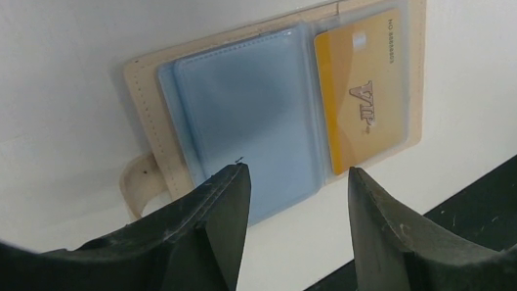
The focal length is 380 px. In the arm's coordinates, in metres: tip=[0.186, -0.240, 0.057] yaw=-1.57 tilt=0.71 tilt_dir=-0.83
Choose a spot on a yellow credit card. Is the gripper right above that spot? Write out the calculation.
Yellow credit card: pixel (360, 56)
Spot straight below the gripper: (250, 129)
Error right in the image ≈ 0.064 m
Error up in the image ≈ 0.027 m
Image right, in the arm's axes = (cos(yaw), sin(yaw)) = (cos(-1.57), sin(-1.57)) = (0.001, -1.000)
Image up, in the arm's axes = (-sin(yaw), cos(yaw)) = (1.000, 0.001)
Move = error right × image right + error up × image up = 0.064 × (0.001, -1.000) + 0.027 × (1.000, 0.001) = (0.027, -0.064) m
New position = tip + move = (0.186, -0.240) + (0.027, -0.064) = (0.213, -0.304) m
Distance to move = √(0.027² + (-0.064)²) = 0.069 m
Lined up (within 0.02 m)? 0.069 ≥ 0.02, so no
